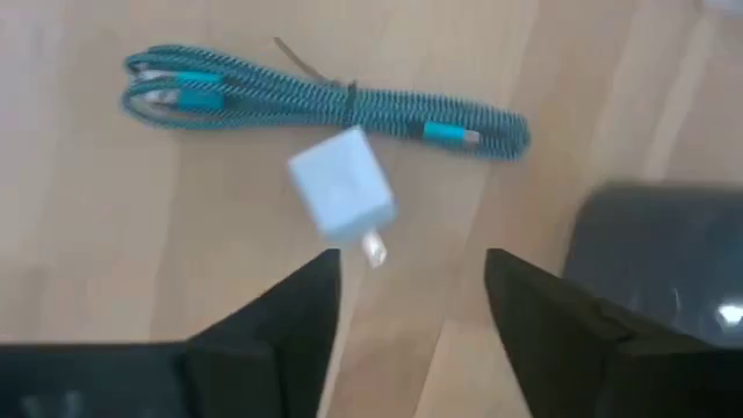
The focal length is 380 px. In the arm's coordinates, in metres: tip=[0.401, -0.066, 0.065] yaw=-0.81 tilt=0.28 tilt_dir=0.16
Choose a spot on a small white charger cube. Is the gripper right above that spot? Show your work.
Small white charger cube: at (340, 194)
Where the gripper would land: (372, 234)
Error right in the image ~ -0.015 m
Error up in the image ~ 0.020 m
Image right, in the arm's axes = (cos(yaw), sin(yaw)) = (cos(-0.81), sin(-0.81)) = (0.689, -0.724)
Image up, in the arm's axes = (-sin(yaw), cos(yaw)) = (0.724, 0.689)
Move = error right * image right + error up * image up = -0.015 * (0.689, -0.724) + 0.020 * (0.724, 0.689) = (0.004, 0.025) m
Target = tip + move = (0.401, -0.066) + (0.004, 0.025) = (0.405, -0.041) m
Distance to move = sqrt(0.004**2 + 0.025**2) = 0.025 m
Lined up (within 0.02 m)? 0.025 >= 0.02, so no
